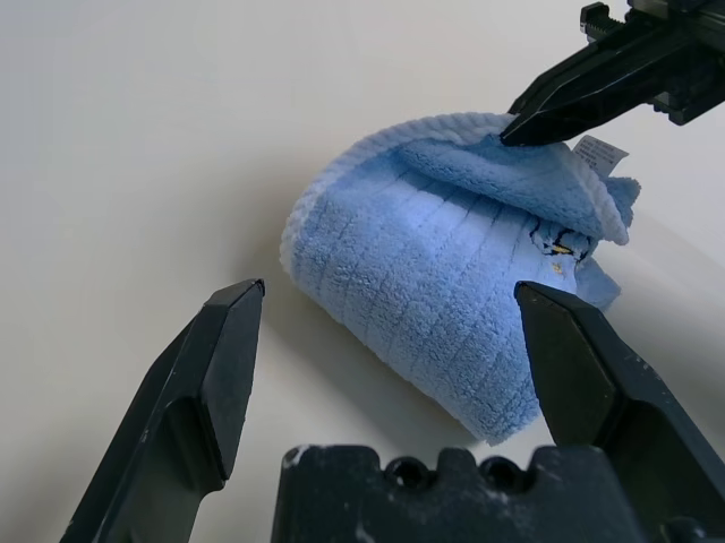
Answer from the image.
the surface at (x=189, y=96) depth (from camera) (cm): 28
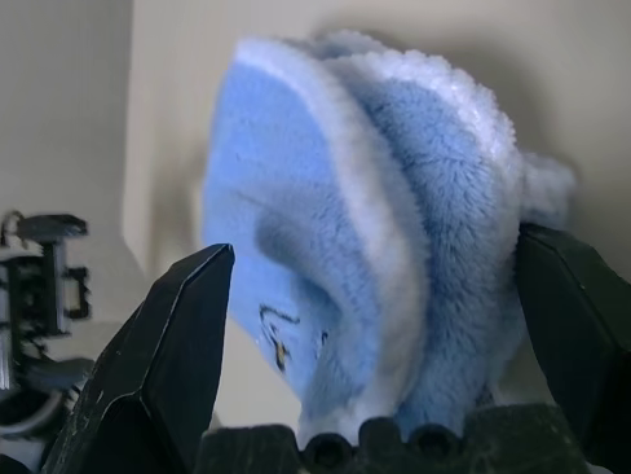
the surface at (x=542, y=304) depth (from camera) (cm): 10
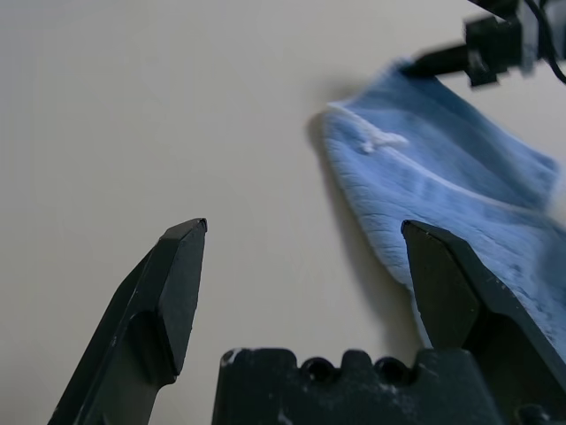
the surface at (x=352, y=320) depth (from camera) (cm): 24
